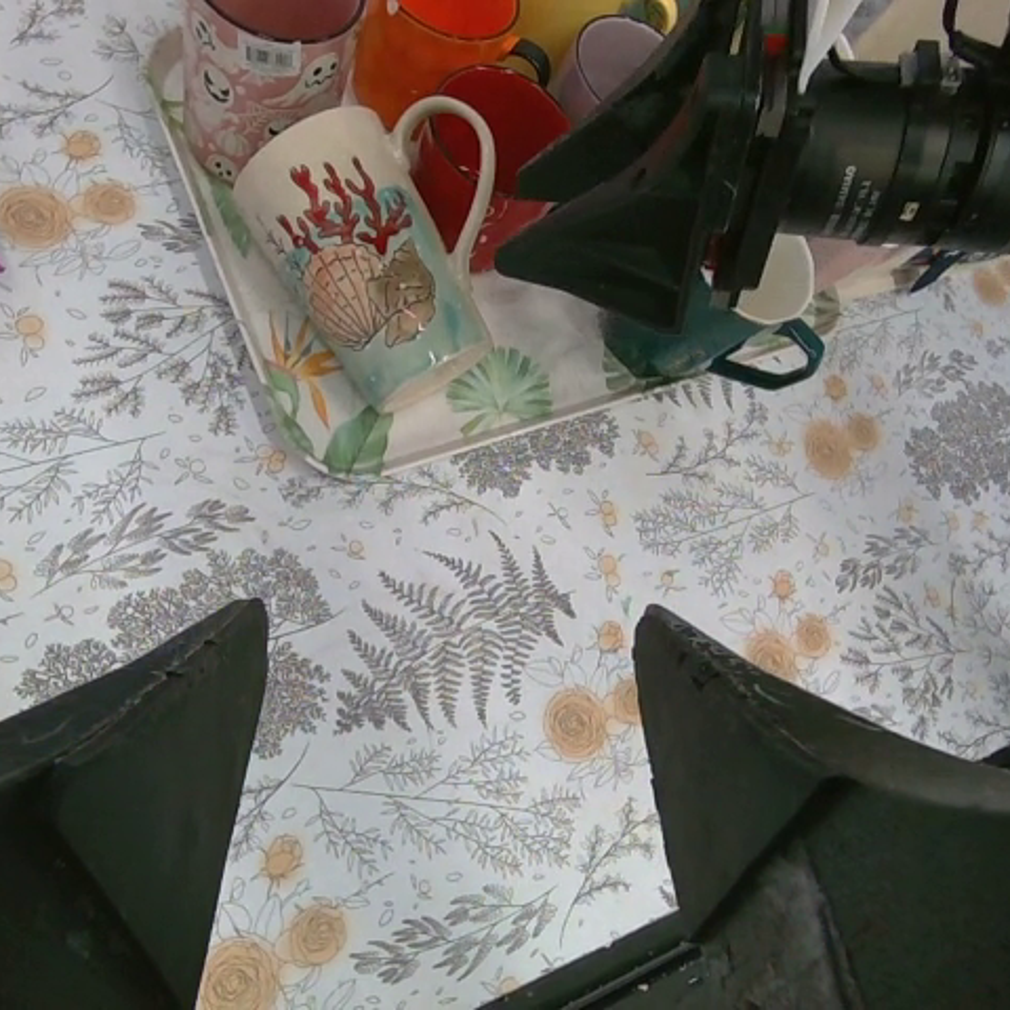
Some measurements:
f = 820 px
To find the mug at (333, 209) in a copy of this photo rotated 180 degrees, should you look on the right or left? -> right
Which half of the picture would contain the mug, right or left, after a flip that keeps the left and right edges where they are? -> left
